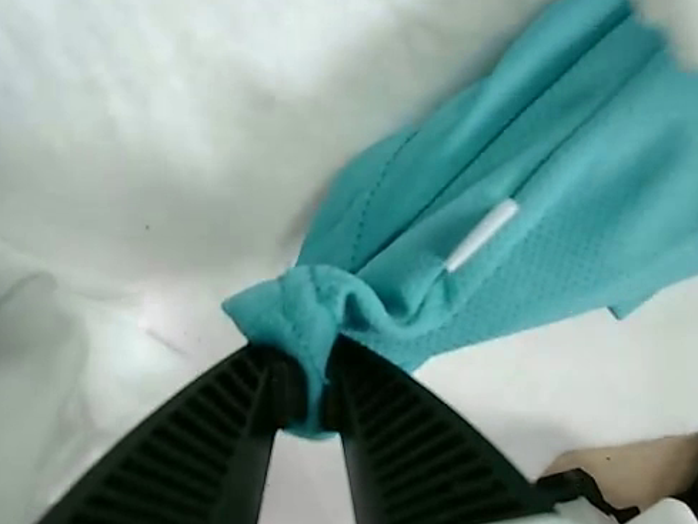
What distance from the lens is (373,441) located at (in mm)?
101

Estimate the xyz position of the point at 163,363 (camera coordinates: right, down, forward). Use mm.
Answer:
(-48, 26, 168)

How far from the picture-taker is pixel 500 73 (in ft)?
0.443

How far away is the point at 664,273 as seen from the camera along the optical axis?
151 millimetres

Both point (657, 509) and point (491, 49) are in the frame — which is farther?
point (657, 509)

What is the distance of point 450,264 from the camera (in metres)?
0.140

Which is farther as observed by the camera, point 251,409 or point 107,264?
point 107,264

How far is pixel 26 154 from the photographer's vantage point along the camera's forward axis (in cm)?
14.3

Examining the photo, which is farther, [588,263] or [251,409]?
[588,263]

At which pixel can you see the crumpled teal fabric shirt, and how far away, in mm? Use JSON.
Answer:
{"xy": [573, 199], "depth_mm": 143}

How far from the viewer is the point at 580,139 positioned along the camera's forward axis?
13.6cm

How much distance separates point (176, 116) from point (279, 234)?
0.036 m

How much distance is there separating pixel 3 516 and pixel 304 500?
94 mm

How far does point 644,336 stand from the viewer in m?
0.176

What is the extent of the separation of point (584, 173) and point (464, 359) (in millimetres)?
61

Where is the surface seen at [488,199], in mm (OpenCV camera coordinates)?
(30, -13, 138)

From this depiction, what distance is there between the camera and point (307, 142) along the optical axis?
0.146 m
